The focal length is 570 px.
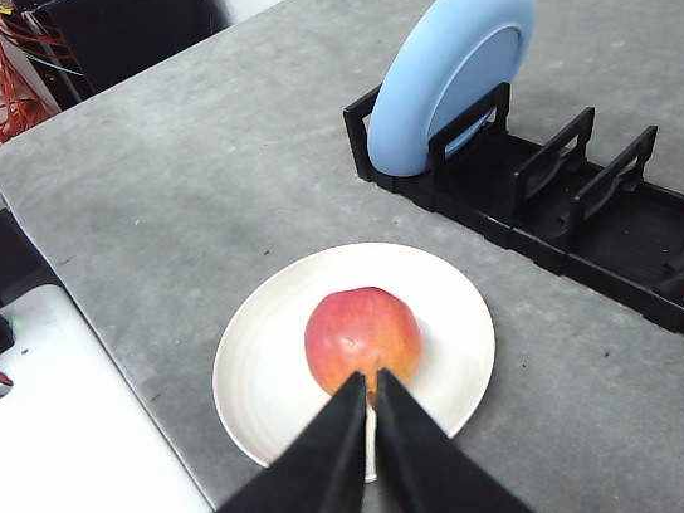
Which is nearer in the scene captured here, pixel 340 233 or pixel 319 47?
pixel 340 233

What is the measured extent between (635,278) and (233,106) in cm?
52.4

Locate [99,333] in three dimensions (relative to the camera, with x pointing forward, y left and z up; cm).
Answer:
(50.1, 20.7, -6.6)

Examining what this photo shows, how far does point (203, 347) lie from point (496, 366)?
0.759 ft

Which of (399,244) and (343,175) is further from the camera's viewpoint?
(343,175)

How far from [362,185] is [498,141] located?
14.0cm

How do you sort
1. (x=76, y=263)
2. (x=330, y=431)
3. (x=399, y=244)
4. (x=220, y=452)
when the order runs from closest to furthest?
(x=330, y=431) → (x=220, y=452) → (x=399, y=244) → (x=76, y=263)

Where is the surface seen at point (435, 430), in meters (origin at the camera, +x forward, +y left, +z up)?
(0.094, -0.016, -0.029)

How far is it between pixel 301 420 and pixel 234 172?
1.068 feet

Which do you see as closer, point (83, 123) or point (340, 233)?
point (340, 233)

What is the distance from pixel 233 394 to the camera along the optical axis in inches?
15.94

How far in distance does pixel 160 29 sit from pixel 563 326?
1577 mm

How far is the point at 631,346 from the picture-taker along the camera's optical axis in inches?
15.15

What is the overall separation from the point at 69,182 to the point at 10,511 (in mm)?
395

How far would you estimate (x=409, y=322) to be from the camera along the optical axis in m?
0.374

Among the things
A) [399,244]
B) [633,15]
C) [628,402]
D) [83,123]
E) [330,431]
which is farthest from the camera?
[83,123]

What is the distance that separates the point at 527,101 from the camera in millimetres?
610

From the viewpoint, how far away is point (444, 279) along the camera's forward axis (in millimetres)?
434

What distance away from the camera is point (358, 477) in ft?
0.318

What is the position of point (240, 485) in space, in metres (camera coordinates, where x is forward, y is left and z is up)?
(0.377, 0.066, -0.150)

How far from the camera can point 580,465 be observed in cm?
33.8

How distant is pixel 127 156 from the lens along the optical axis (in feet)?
2.294

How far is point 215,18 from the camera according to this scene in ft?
5.798
